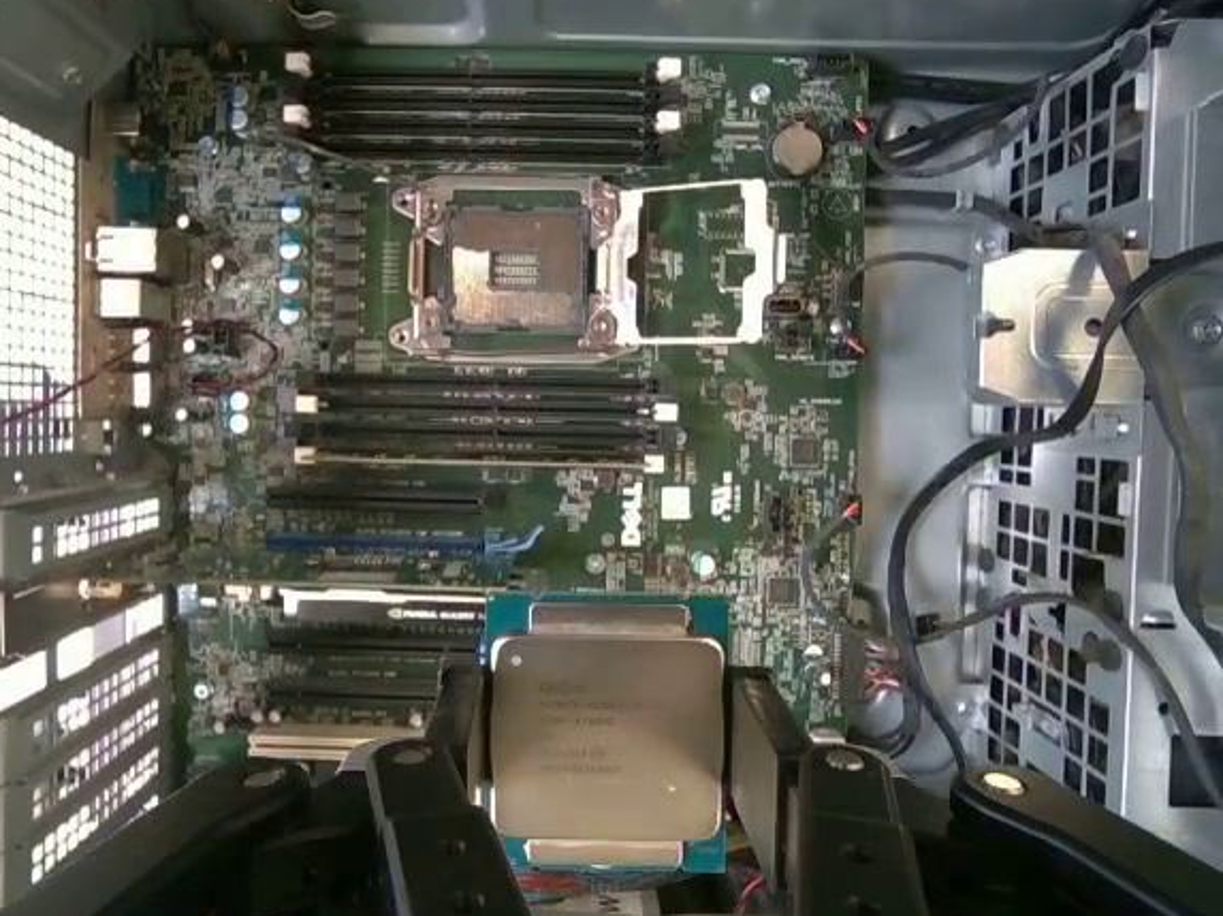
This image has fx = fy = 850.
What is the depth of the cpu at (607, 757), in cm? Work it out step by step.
Real size ~ 5.0 cm
Edges: (607, 594), (607, 865)
Size in the image = 865 - 594 = 271 px
Distance = focal length * real size / size in the image = 850 * 5.0 / 271 = 15.7 cm
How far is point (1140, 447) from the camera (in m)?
0.27
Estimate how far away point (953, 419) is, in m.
0.36
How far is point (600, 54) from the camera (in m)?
0.35
